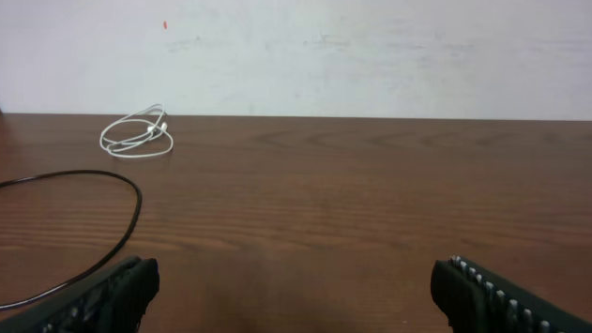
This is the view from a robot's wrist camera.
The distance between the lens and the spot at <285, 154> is 0.49 meters.
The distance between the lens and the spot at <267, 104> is 0.60 meters.
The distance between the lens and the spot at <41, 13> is 0.51 meters.
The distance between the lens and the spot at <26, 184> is 0.40 meters.
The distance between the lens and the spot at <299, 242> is 0.33 meters.
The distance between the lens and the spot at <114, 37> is 0.53 meters.
